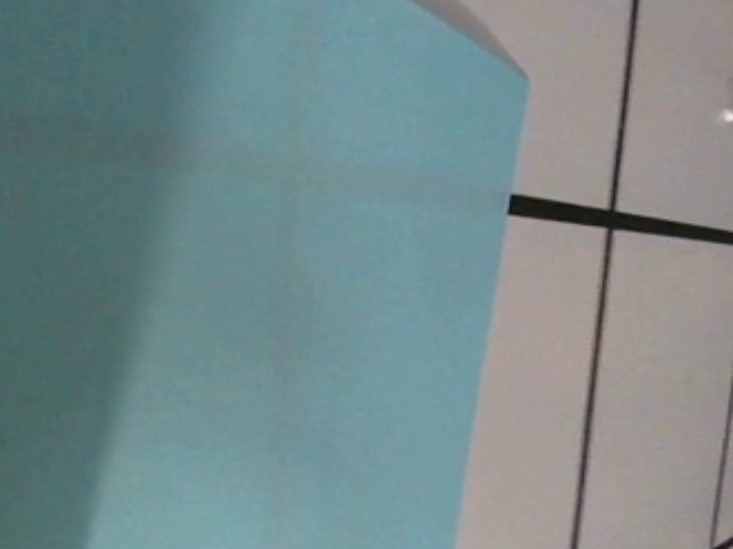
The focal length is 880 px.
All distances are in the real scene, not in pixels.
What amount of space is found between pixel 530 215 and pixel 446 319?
31mm

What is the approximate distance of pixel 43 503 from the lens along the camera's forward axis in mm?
94

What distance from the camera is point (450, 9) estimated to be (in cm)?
14.4

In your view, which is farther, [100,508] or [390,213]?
[390,213]

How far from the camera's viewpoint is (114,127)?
9.8 centimetres

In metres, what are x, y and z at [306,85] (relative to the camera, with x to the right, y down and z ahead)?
(-0.008, -0.025, 0.121)

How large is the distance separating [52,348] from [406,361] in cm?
6.4

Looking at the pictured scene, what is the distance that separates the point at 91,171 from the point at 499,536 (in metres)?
0.11

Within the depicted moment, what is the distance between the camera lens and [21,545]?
9.2cm

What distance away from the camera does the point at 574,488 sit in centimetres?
19.6

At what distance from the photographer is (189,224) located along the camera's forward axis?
0.11m

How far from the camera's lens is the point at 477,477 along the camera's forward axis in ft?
0.54

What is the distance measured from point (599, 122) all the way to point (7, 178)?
0.430ft

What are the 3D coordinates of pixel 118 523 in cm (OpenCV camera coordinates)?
(-3.0, 3.0, 10.2)

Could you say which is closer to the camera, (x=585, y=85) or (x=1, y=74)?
(x=1, y=74)

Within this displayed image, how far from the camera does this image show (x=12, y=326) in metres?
0.09

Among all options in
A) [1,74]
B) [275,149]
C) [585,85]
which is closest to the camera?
[1,74]
